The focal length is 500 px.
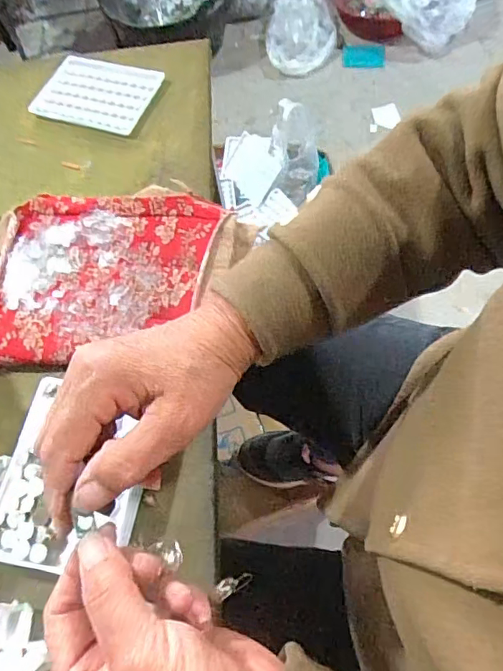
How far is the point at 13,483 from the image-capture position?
0.352m

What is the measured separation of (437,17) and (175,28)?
767 mm

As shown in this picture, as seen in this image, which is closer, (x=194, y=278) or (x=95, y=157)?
(x=194, y=278)

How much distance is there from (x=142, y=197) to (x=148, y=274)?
7.7cm

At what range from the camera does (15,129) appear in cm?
54.4

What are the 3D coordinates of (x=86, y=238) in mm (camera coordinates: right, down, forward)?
(-149, -88, 453)

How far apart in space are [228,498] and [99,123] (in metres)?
0.620

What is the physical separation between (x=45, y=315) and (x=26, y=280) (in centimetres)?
4.1

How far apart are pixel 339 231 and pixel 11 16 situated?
1845mm

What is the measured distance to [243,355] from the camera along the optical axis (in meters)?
0.271

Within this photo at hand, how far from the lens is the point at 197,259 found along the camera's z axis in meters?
0.432

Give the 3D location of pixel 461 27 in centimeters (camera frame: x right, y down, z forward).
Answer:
(62.3, -91.5, 149.2)

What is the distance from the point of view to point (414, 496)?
26.7cm

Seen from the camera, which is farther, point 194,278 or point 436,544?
point 194,278

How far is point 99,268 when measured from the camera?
0.442m

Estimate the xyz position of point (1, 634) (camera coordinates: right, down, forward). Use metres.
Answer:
(-0.162, 0.194, 0.326)

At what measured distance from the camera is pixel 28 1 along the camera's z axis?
1589 millimetres

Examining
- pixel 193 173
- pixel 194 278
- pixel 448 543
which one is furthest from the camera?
pixel 193 173

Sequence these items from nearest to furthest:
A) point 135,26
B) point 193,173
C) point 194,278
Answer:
point 194,278, point 193,173, point 135,26

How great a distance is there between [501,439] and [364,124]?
56.82 inches

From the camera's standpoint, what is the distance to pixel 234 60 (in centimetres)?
163.3

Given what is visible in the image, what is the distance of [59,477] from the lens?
233 millimetres

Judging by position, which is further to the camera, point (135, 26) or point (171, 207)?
point (135, 26)
